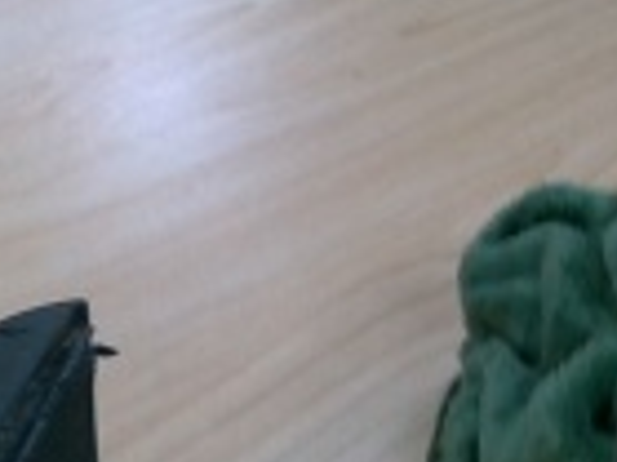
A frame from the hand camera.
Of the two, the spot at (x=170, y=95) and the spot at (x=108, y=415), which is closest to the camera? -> The spot at (x=108, y=415)
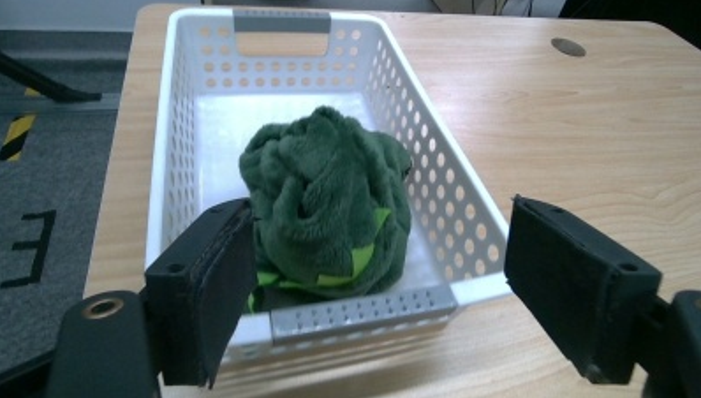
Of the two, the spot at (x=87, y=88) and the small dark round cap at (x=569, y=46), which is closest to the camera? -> The small dark round cap at (x=569, y=46)
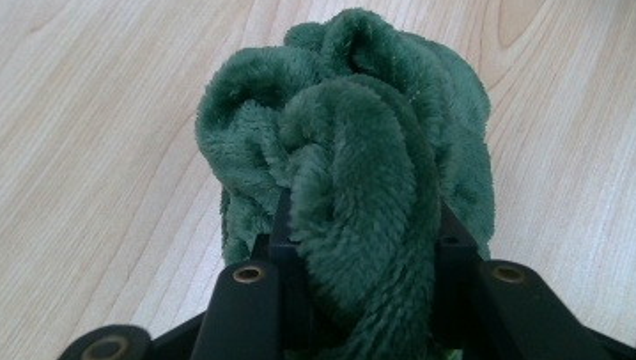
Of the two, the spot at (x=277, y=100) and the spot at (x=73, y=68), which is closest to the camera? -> The spot at (x=277, y=100)
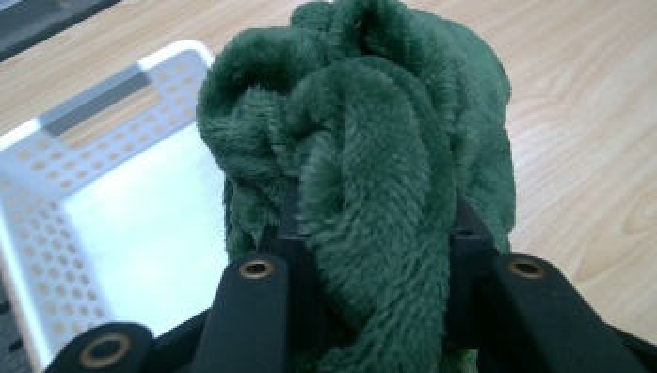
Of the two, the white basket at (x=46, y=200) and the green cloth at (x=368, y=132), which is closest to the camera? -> The green cloth
